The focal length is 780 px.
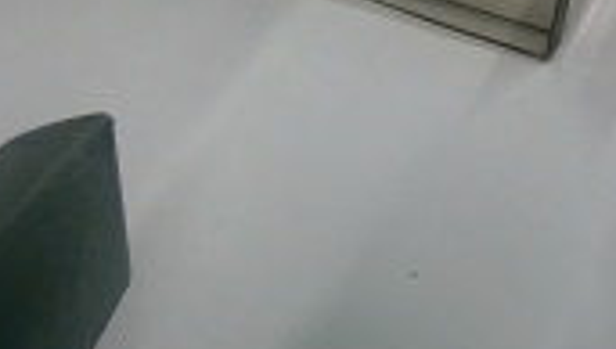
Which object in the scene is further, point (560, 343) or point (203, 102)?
point (203, 102)

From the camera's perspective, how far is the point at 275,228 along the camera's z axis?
0.453ft

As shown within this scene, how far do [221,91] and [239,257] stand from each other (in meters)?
0.040

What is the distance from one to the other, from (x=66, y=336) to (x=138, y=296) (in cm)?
4.8

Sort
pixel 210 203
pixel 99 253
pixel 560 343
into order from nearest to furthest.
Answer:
1. pixel 99 253
2. pixel 560 343
3. pixel 210 203

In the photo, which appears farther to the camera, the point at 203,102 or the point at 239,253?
the point at 203,102

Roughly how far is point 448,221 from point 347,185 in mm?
20

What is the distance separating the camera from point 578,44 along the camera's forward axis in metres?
0.156

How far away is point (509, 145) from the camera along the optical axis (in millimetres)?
143

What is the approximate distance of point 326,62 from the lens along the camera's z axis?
6.37 inches

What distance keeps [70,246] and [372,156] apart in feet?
0.234

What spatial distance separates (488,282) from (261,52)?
0.232ft

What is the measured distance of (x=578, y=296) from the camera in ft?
0.402

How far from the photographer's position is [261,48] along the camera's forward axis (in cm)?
16.6

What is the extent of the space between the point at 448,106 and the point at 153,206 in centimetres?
5.9

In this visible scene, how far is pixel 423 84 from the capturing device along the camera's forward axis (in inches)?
6.09

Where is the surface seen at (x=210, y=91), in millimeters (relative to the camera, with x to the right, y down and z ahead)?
(-19, -17, 160)

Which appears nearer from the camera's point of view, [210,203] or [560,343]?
[560,343]

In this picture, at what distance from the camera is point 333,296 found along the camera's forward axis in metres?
0.128

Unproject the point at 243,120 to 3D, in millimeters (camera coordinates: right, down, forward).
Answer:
(-12, -11, 155)

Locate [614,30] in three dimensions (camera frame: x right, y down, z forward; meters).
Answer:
(0.064, -0.030, 0.157)

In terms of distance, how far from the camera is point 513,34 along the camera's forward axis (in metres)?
0.158

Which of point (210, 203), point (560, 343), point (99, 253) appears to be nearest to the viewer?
point (99, 253)
